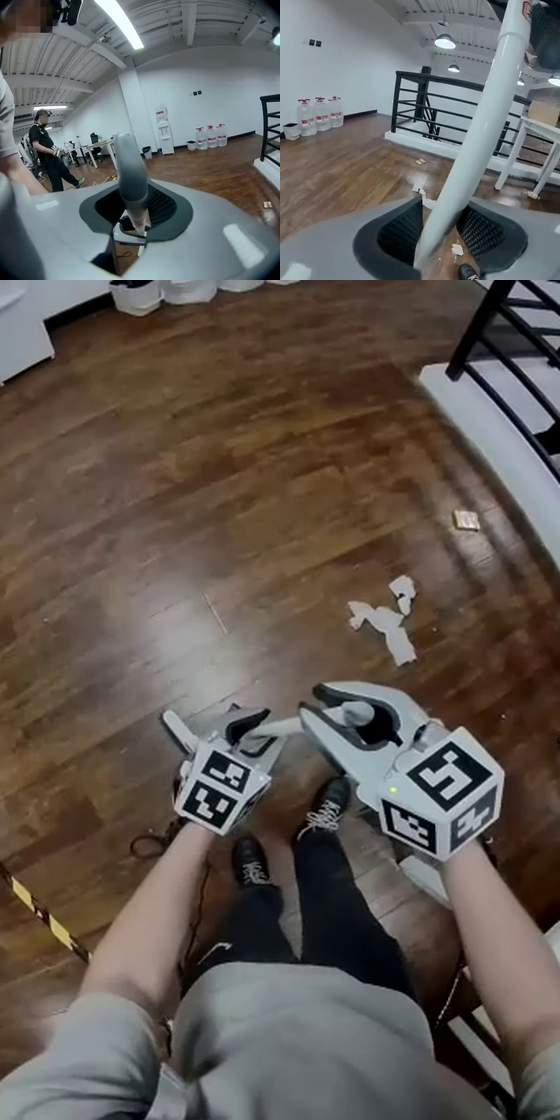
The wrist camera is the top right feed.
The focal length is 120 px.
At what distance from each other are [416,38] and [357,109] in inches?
136.92

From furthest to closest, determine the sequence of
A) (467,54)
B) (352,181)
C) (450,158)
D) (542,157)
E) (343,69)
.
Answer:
(467,54), (542,157), (343,69), (450,158), (352,181)

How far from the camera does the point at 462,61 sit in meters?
5.46

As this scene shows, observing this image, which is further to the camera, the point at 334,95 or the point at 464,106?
the point at 464,106

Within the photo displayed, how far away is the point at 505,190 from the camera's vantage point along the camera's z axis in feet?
3.34

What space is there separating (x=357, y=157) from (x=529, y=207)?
1887mm

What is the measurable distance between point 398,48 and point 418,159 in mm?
3515

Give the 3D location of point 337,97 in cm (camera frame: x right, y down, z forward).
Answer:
(-162.0, -81.4, 204.0)

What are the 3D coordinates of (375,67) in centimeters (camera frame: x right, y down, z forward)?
(-116.5, -179.6, 266.0)

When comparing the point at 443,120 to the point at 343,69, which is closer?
the point at 343,69

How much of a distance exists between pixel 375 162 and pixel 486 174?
52.18 inches

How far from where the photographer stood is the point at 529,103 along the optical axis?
1.02 m

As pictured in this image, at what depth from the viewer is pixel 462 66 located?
555.2 cm

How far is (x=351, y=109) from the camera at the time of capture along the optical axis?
2494 millimetres

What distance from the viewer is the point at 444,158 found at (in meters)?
1.54

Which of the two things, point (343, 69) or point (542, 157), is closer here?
point (343, 69)

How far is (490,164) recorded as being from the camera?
4.600 ft

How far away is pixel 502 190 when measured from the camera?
1.02 meters

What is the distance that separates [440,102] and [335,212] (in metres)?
6.63

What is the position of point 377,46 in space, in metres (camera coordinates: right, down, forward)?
(-1.098, -2.249, 2.401)

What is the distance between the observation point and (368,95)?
285.0 cm

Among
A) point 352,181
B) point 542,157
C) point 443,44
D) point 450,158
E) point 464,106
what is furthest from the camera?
point 464,106

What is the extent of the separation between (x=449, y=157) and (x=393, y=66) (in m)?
3.26
